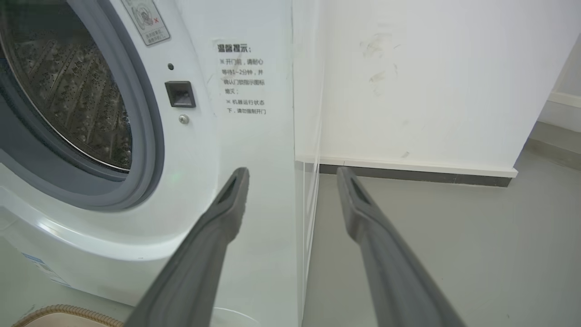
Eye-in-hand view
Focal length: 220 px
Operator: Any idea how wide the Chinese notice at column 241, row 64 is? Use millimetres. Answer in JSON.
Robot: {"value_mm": 34}
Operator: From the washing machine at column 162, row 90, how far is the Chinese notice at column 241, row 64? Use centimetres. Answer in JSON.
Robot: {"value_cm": 8.9}
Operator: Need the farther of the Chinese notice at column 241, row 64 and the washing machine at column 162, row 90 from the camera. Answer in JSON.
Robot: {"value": "washing machine"}
